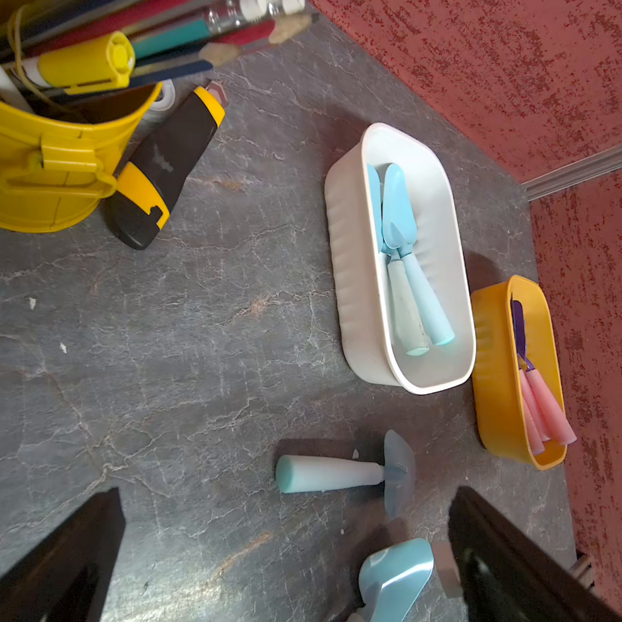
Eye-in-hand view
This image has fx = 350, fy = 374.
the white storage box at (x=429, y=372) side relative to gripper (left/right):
right
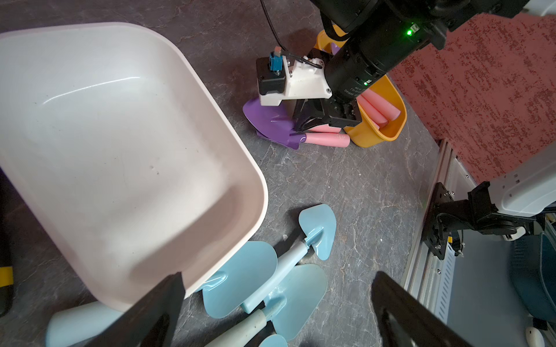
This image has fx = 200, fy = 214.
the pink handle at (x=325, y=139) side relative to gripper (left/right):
right
